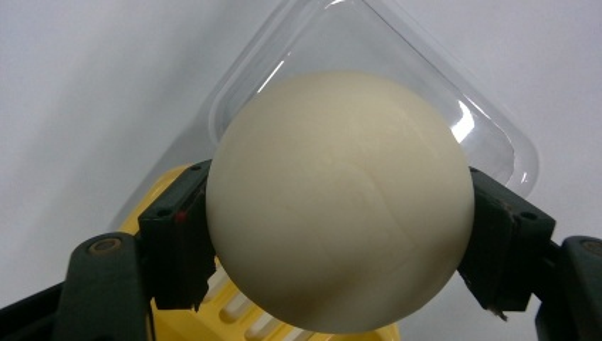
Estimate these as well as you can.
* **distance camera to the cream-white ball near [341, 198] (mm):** 69
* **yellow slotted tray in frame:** true
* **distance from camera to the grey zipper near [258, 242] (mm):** not in this picture
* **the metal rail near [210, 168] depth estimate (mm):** no metal rail in view
